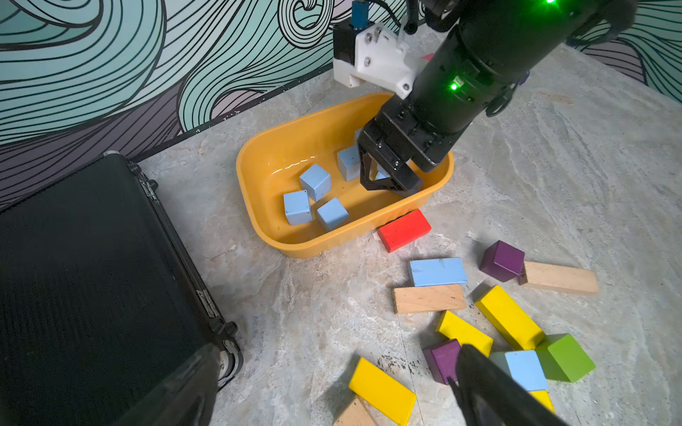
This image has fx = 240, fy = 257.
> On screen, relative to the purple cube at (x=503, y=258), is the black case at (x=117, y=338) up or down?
down
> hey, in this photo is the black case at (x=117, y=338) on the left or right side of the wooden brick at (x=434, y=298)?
left
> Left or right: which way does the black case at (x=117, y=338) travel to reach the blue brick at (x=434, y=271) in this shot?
right
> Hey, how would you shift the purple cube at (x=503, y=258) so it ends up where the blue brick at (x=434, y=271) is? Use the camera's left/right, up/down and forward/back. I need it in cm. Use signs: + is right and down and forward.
-7.2, +1.6, +1.1
